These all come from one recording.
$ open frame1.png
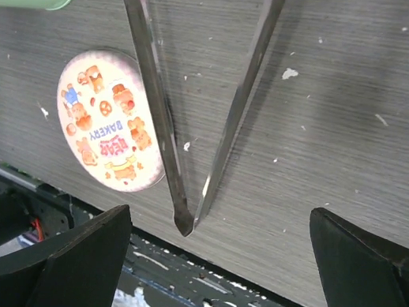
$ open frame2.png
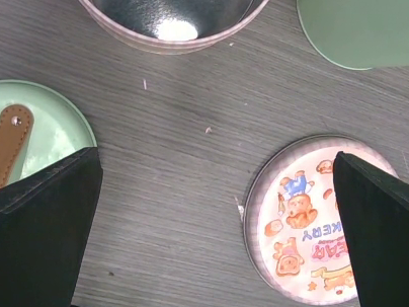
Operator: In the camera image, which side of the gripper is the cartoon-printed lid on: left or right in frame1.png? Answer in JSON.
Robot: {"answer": "left"}
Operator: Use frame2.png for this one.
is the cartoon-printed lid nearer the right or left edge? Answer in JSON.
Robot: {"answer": "right"}
